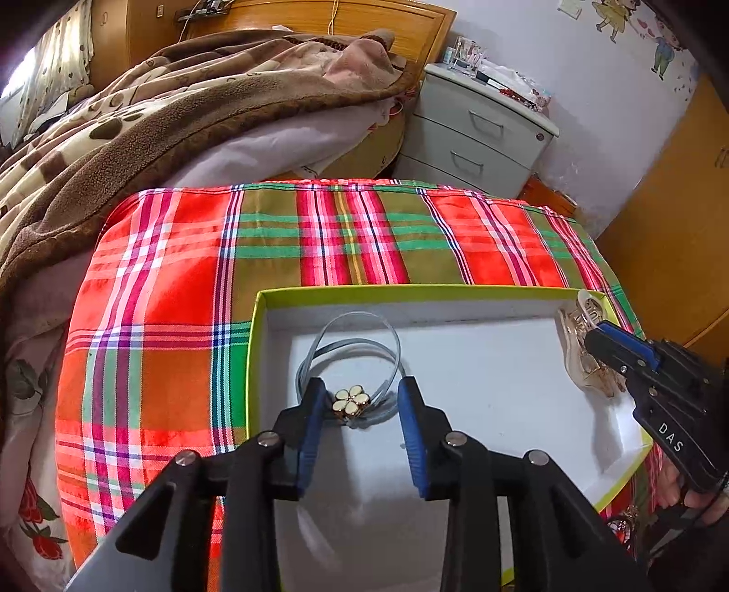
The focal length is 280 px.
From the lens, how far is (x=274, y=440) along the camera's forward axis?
0.073 meters

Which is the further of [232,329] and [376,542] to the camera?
[232,329]

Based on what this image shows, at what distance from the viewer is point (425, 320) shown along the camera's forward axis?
0.156 meters

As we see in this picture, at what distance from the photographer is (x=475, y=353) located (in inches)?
6.20

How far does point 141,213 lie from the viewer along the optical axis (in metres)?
0.155

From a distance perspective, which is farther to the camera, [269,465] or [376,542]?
[376,542]

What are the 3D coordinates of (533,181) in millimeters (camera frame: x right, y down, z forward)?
(639, -488, 810)

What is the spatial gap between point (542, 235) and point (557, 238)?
0.032 meters

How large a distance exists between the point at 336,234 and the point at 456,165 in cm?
70.8

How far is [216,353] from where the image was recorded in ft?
0.422

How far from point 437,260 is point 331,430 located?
0.131 metres

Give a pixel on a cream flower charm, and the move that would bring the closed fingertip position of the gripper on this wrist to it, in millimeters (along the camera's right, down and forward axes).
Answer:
[350,400], offset (-4, 4, -10)

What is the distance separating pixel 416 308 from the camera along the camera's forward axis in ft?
0.480

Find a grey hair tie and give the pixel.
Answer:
(351, 337)

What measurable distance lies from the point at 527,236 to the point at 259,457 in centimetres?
28.6

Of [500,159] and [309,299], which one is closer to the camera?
[309,299]

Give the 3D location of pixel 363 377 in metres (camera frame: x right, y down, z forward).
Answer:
(0.001, 0.032, 0.138)

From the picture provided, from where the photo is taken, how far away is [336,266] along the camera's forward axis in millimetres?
172

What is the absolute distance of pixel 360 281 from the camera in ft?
0.554
